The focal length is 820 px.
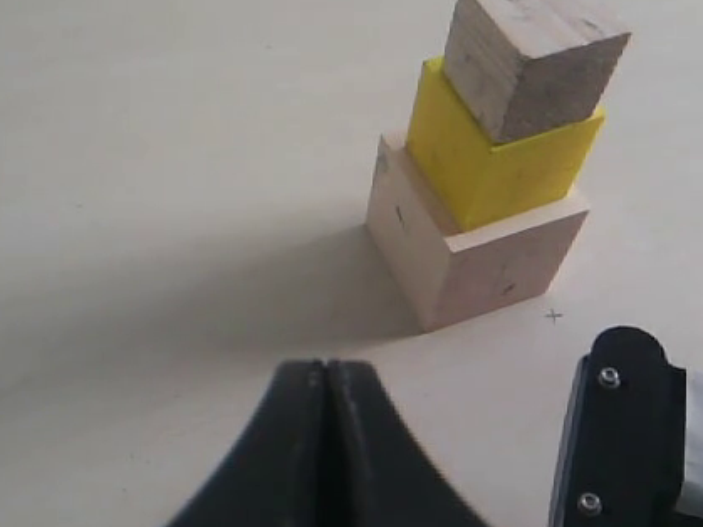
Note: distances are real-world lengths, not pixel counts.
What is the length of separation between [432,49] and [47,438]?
363mm

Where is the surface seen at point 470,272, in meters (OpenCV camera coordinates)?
(0.059, 0.004, 0.413)

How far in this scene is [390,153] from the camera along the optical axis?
42.3 centimetres

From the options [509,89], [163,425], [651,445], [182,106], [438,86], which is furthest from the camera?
[182,106]

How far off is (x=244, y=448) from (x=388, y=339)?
36.0 cm

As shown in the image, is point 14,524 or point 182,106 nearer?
point 14,524

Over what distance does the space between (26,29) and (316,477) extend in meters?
0.548

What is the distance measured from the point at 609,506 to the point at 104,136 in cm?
37.3

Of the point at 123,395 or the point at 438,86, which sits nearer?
the point at 438,86

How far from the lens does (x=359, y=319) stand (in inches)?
17.87

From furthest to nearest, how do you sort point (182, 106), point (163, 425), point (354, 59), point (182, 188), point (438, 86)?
1. point (354, 59)
2. point (182, 106)
3. point (182, 188)
4. point (163, 425)
5. point (438, 86)

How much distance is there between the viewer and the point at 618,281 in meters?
0.486

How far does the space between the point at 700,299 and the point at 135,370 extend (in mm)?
317

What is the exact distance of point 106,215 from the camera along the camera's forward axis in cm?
47.7

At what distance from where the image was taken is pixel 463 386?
43.8 cm

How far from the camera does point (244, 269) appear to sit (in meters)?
0.464

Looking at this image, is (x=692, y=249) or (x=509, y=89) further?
(x=692, y=249)

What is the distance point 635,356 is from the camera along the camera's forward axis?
295mm

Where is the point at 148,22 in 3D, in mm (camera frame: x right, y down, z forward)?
(-144, -171, 574)

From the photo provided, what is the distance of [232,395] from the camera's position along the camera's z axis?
1.385 feet

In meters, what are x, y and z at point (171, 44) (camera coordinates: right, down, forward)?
(-0.125, -0.152, 0.563)

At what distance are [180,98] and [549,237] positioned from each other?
26.0cm

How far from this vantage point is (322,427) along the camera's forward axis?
9.8 centimetres
